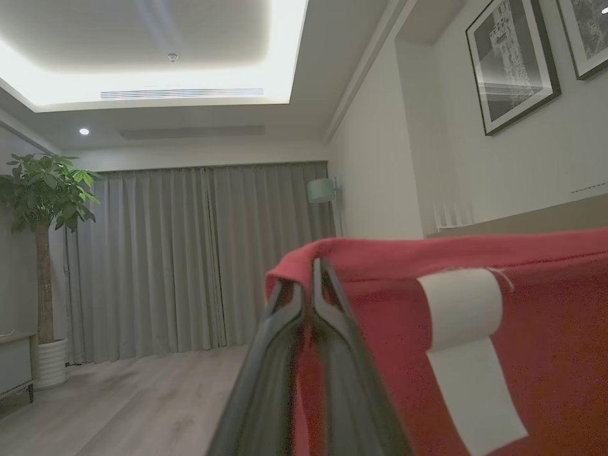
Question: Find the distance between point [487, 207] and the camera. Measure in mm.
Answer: It's roughly 1670 mm from the lens.

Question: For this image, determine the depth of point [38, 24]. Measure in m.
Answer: About 2.06 m.

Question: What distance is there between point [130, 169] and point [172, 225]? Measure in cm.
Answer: Straight line: 79 cm.

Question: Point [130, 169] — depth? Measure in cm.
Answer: The depth is 350 cm.

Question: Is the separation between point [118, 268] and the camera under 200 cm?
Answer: No

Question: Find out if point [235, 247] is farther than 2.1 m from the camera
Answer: Yes

